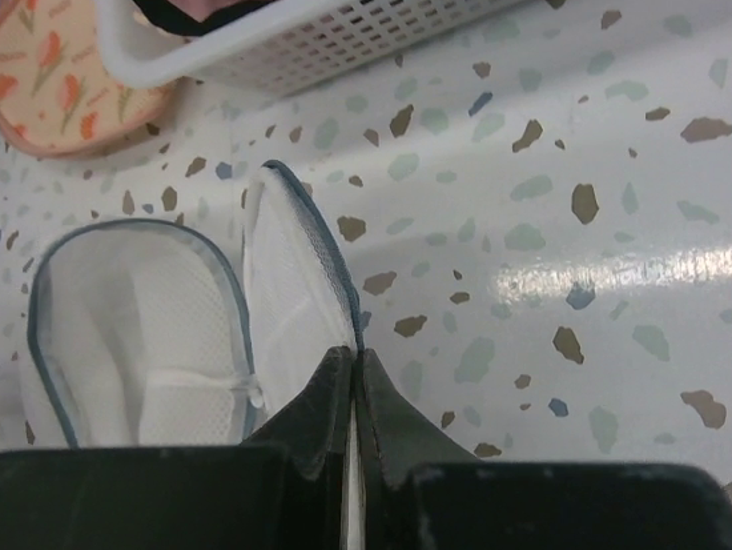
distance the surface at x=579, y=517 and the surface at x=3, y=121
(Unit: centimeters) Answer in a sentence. The real-world distance between the surface at x=579, y=517 and the surface at x=3, y=121 is approximately 48.5 cm.
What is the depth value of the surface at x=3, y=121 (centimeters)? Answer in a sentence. The surface at x=3, y=121 lies at roughly 39.6 cm from the camera.
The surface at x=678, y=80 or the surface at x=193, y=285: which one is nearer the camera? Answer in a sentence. In the depth comparison of the surface at x=678, y=80 and the surface at x=193, y=285, the closer one is the surface at x=678, y=80.
